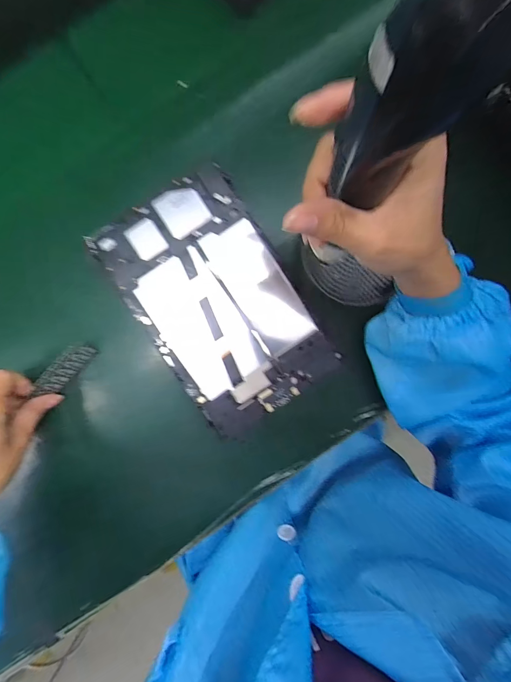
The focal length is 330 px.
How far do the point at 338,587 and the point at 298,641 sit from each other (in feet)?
0.165

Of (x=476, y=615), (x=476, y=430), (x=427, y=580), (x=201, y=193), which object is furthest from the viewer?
(x=201, y=193)

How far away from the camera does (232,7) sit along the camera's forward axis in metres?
0.315

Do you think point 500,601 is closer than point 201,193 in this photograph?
Yes

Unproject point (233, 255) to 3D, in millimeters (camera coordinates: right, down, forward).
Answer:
(-22, -86, 327)

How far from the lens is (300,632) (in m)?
0.211

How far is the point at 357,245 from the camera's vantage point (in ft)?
0.597

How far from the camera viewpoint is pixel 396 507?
0.956 feet

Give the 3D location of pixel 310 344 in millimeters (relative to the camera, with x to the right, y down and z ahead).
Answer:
(56, 4, 332)

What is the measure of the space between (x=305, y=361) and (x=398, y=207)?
0.182 meters

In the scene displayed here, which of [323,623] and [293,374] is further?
[293,374]

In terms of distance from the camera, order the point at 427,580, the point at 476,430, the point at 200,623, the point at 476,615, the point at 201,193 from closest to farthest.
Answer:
1. the point at 476,615
2. the point at 427,580
3. the point at 200,623
4. the point at 476,430
5. the point at 201,193

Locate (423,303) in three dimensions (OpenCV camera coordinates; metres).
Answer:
(0.127, -0.028, 0.247)

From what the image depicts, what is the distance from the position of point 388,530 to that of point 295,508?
14.5 centimetres

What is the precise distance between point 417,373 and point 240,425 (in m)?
0.176

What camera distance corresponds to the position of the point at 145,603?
1.104m

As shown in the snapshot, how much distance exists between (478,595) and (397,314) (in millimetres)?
196

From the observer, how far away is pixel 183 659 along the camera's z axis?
0.735 feet

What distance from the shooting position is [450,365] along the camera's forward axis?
10.12 inches

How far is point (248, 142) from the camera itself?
330 mm

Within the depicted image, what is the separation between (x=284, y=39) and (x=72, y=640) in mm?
1541

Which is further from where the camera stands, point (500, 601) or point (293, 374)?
point (293, 374)

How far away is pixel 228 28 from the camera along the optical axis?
320mm
